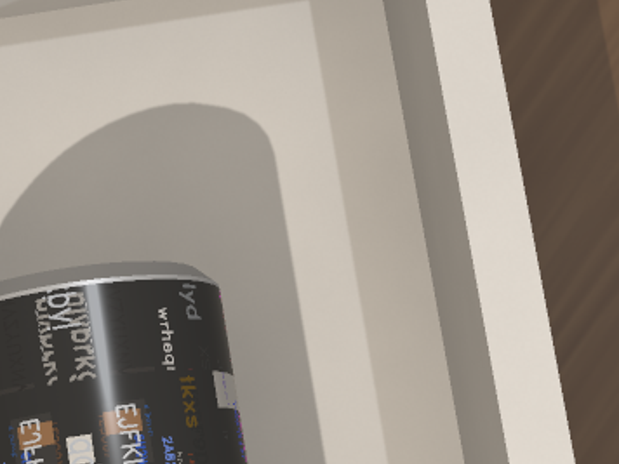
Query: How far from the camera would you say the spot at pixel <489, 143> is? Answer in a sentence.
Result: Measured from the camera, the spot at pixel <489, 143> is 43.9 centimetres away.
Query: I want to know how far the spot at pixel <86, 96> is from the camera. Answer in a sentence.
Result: The range from the camera to the spot at pixel <86, 96> is 51.2 centimetres.
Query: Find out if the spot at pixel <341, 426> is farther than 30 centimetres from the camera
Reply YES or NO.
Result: YES
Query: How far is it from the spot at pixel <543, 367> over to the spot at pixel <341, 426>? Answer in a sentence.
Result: The direct distance between the spot at pixel <543, 367> and the spot at pixel <341, 426> works out to 8.1 centimetres.
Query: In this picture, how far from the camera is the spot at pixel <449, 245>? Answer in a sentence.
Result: From where the picture was taken, the spot at pixel <449, 245> is about 46.6 centimetres away.
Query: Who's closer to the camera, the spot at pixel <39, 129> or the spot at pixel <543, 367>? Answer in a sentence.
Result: When the spot at pixel <39, 129> and the spot at pixel <543, 367> are compared by distance to the camera, the closer is the spot at pixel <543, 367>.
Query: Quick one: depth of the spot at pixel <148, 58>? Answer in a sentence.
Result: Measured from the camera, the spot at pixel <148, 58> is 51.4 centimetres away.
